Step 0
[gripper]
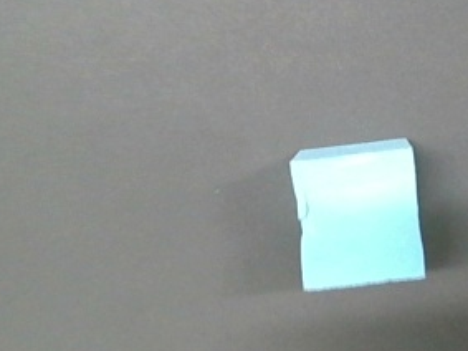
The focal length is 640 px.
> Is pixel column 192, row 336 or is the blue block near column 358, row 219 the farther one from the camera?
Pixel column 192, row 336, I'd say.
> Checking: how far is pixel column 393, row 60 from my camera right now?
About 13.2 in.
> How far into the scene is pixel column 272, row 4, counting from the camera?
13.5 in or so.
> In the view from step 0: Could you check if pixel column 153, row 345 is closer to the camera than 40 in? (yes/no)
Yes
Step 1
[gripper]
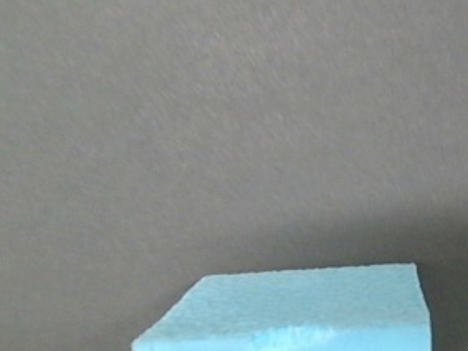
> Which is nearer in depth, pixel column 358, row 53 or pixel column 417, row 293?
The nearer one is pixel column 417, row 293.
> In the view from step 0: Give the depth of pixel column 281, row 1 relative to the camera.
The depth is 13.5 in.
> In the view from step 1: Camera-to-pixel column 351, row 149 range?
Somewhere near 6.9 in.
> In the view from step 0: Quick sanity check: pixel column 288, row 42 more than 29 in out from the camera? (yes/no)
No
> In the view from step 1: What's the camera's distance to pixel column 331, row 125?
Its depth is about 6.9 in.
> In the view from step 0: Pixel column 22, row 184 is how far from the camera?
15.1 in from the camera.
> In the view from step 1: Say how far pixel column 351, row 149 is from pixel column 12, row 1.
Looks like 4.1 in.
